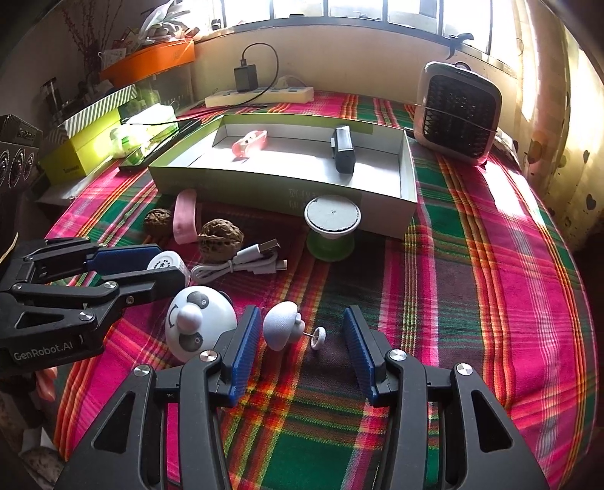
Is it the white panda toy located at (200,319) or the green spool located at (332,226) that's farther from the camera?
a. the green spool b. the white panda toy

a

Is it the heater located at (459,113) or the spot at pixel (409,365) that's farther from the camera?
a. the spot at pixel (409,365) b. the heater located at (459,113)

b

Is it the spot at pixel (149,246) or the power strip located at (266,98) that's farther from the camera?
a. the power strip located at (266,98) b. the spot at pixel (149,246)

a

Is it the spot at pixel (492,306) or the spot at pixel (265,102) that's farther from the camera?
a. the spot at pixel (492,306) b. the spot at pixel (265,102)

b

